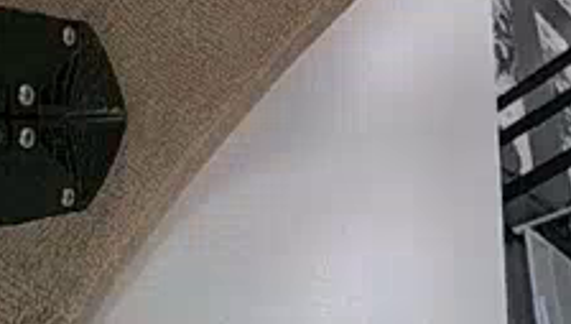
From where this photo was taken, how far away is pixel (360, 110)?
A) 98.0 in B) 14.0 in C) 26.8 in D) 51.2 in
B
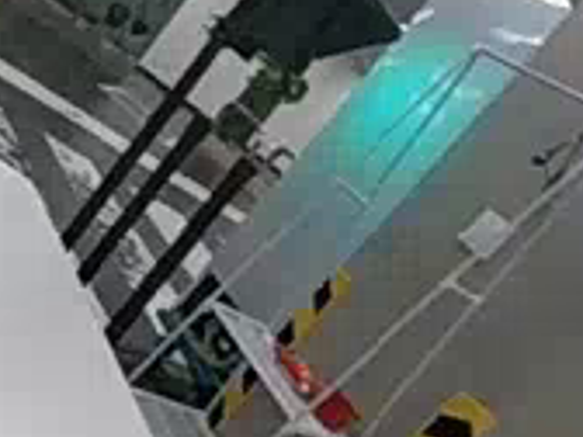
From where this photo was taken, how far away is pixel (560, 102)?
A) 93.2 in B) 66.3 in
A
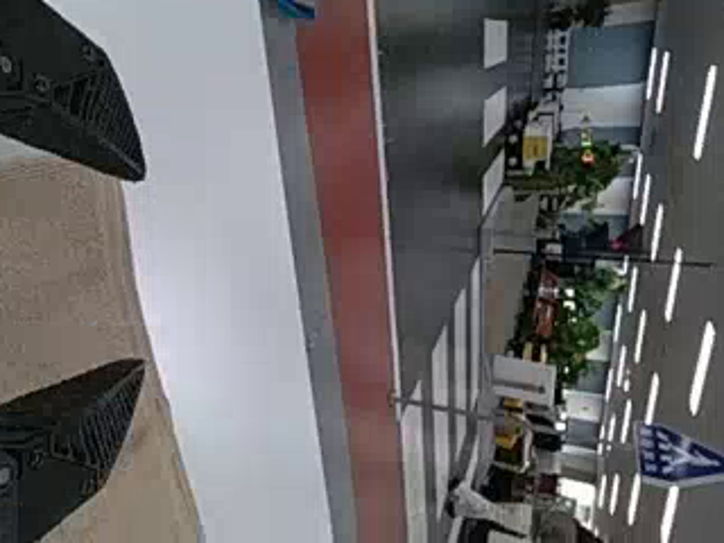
From where this photo was taken, how far away is the blue sign at pixel (688, 455)?
A) 40.5 in B) 113.4 in C) 57.1 in D) 80.5 in
B
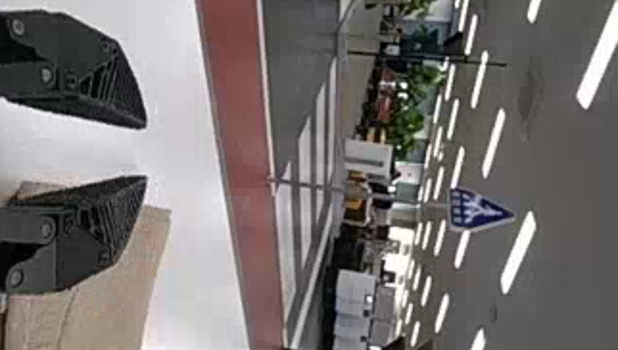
From where this photo was taken, how far away is the blue triangle sign at pixel (480, 210)?
A) 579.0 in B) 130.1 in C) 274.5 in
B
